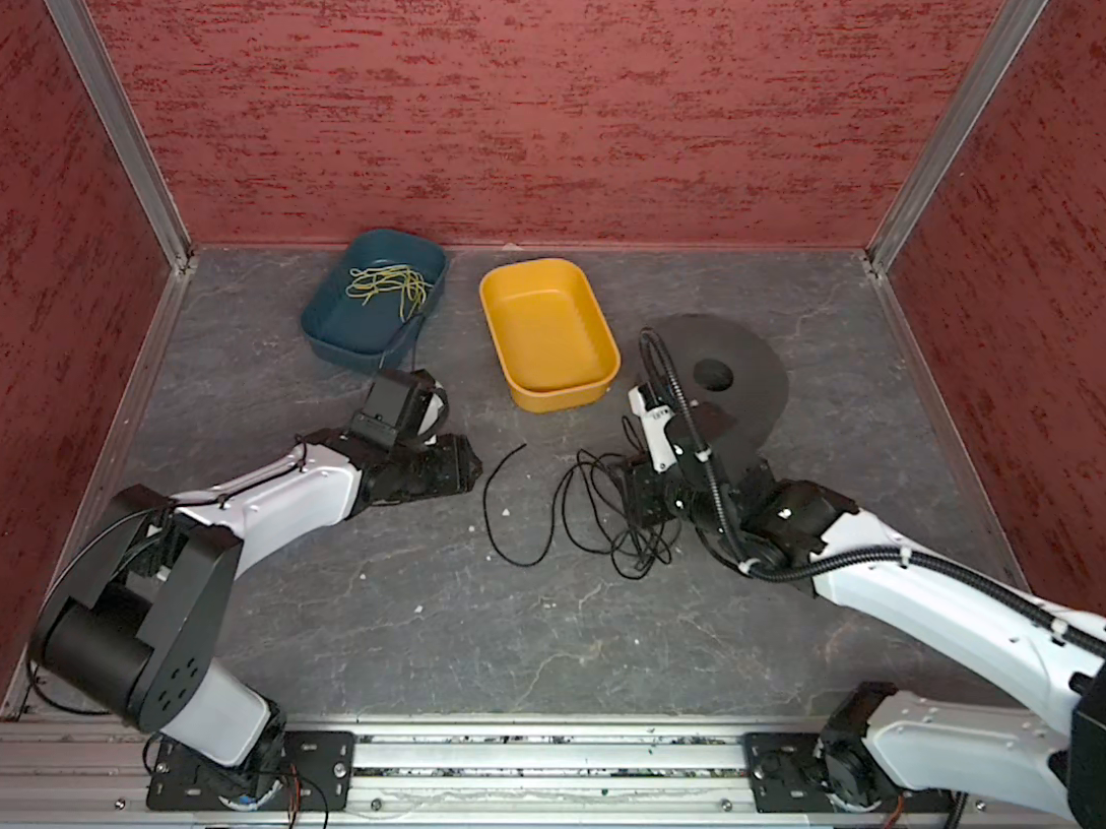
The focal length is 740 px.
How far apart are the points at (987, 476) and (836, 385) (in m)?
0.225
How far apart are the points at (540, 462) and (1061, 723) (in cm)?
61.3
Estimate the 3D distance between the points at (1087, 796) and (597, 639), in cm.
47.5
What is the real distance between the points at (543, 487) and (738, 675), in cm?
31.1
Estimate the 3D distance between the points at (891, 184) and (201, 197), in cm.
110.7
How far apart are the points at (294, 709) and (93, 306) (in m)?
0.607
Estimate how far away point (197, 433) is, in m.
1.033
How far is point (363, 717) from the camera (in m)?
0.808
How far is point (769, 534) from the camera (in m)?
0.594
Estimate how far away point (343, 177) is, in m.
1.157
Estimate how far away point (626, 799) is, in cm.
74.6
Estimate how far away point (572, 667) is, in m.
0.830
